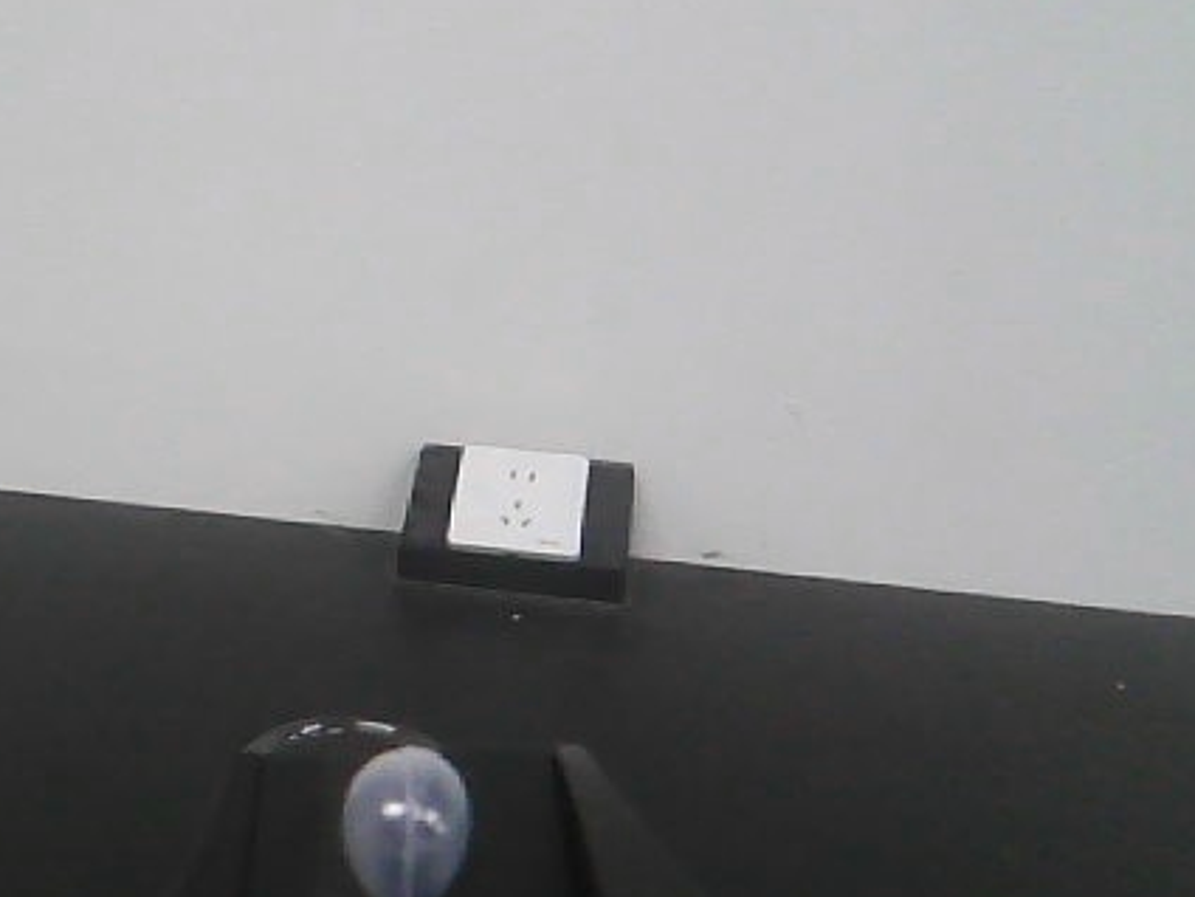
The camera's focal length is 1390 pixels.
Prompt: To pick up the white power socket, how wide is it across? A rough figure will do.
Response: Approximately 85 millimeters

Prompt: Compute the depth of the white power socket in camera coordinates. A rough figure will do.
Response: Approximately 907 millimeters

